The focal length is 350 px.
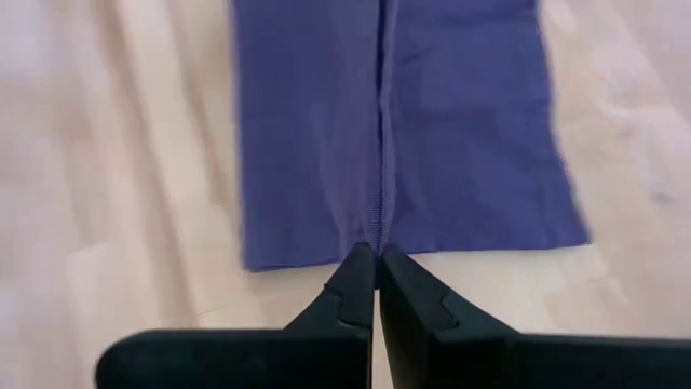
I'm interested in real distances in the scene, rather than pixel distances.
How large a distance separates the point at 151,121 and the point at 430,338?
11.76 inches

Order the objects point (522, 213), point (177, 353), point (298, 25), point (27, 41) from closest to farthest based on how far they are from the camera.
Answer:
1. point (177, 353)
2. point (522, 213)
3. point (298, 25)
4. point (27, 41)

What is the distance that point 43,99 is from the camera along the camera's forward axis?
30.2 centimetres

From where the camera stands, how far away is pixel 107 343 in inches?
10.06

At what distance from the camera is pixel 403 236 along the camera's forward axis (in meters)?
0.242

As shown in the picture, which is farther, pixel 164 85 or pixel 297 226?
pixel 164 85

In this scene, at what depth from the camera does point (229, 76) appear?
28.6cm

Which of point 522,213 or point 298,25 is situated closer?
point 522,213

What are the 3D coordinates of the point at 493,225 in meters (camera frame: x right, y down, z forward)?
(0.100, 0.020, 0.240)

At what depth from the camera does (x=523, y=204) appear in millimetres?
241

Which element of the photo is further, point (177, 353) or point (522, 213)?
point (522, 213)

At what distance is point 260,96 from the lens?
27.2 cm

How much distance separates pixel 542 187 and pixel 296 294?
0.616 feet

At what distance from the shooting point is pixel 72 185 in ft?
0.930

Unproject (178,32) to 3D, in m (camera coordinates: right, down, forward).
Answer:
(-0.145, -0.140, 0.300)

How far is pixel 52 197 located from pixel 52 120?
68 mm

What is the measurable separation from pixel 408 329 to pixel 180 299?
9.17 inches

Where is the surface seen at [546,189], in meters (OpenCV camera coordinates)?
(0.139, -0.004, 0.243)

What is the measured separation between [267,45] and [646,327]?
1.078 ft

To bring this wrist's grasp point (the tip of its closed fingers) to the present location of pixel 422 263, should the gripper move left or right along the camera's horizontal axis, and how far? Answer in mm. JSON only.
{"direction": "right", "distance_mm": 42}

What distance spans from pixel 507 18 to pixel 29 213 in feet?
1.350

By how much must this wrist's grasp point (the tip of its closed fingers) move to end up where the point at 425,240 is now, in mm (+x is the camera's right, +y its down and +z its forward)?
(43, 12, 132)

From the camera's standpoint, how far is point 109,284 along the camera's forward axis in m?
0.264

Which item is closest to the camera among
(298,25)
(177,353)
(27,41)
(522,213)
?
(177,353)

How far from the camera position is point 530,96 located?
0.840ft

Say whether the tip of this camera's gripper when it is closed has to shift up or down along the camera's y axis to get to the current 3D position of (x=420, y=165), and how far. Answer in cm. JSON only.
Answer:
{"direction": "up", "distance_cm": 4.0}

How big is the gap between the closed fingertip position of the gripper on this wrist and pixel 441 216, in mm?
144
